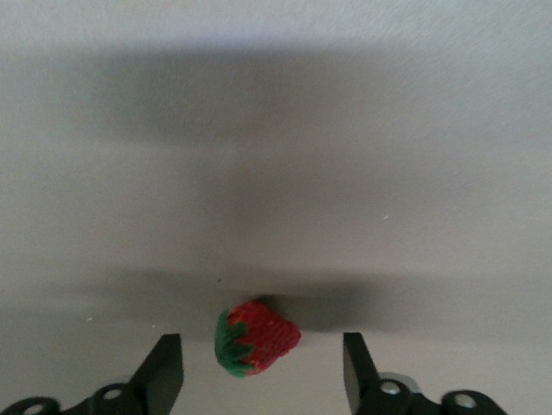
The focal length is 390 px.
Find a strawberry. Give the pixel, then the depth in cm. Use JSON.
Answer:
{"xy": [256, 338], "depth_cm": 15.6}

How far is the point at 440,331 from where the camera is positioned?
6.75 inches

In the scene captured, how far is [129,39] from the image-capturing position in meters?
0.134

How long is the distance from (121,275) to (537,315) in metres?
0.186

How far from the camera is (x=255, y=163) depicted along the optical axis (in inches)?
5.82

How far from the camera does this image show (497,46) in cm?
12.2

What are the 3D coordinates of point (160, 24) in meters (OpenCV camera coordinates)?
(-0.039, -0.062, 0.131)

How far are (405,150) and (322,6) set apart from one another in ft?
0.187

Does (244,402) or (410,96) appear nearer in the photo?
(410,96)

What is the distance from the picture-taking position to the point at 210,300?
0.582 ft

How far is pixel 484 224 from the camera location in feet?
0.484

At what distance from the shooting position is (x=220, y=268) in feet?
0.556

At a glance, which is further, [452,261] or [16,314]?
[16,314]

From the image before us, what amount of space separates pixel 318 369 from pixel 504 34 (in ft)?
0.526

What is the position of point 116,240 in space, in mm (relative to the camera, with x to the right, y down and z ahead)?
(-69, 14, 169)

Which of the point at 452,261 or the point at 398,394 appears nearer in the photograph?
the point at 398,394

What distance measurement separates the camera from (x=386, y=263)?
16.0cm

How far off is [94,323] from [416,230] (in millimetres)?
158
